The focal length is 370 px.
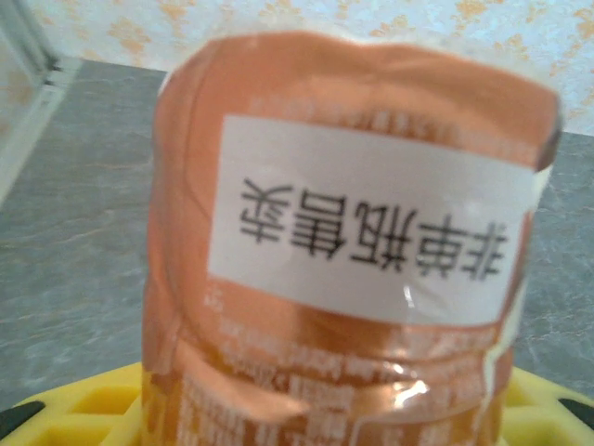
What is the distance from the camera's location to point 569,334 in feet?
1.298

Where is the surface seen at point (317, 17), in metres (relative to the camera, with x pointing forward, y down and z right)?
(0.447, -0.255, 0.031)

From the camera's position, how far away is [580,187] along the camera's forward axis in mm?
495

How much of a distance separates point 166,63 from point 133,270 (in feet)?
1.044

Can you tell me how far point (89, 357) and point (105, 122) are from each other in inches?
11.72

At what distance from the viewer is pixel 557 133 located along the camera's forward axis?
534mm

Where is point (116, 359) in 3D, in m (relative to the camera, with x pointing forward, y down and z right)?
(0.347, 0.130, -0.169)

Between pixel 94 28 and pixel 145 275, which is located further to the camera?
pixel 94 28

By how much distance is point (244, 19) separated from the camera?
463mm

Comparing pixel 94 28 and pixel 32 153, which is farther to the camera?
pixel 94 28

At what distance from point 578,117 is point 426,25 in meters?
0.280

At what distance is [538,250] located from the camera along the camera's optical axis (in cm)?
44.2

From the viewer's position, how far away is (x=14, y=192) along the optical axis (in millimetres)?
420

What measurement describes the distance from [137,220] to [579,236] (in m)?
0.542

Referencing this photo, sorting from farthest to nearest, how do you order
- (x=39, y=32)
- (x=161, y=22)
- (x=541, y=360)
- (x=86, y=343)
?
(x=39, y=32), (x=161, y=22), (x=541, y=360), (x=86, y=343)

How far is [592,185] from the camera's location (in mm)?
498

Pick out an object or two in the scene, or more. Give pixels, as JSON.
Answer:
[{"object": "orange-labelled plastic bottle", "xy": [352, 242]}]

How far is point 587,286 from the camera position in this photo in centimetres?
42.5
